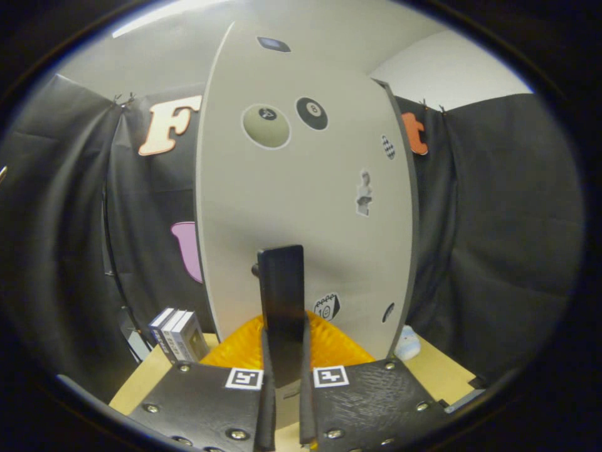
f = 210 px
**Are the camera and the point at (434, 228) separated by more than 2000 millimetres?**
no

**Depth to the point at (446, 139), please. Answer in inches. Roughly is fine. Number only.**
28

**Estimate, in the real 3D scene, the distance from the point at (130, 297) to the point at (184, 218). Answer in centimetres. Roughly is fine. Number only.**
33

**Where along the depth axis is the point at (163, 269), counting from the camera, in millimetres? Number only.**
433

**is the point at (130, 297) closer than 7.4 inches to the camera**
no

